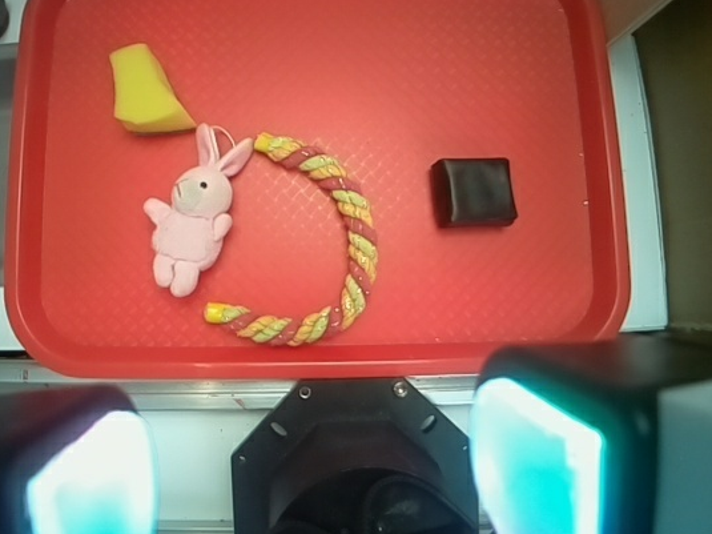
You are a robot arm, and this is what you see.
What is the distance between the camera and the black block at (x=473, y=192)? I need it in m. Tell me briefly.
From the viewpoint of this photo, the black block at (x=473, y=192) is 0.278 m away.

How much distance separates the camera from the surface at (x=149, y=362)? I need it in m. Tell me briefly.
In this image, the depth of the surface at (x=149, y=362) is roughly 0.261 m.

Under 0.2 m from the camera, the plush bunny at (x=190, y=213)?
nope

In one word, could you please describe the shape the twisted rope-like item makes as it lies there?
Curved

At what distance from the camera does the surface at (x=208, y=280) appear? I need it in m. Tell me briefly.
From the viewpoint of this photo, the surface at (x=208, y=280) is 0.279 m away.

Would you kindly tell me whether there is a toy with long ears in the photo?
Yes, there is

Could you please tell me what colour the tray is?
Red

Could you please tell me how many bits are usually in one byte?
Eight bits

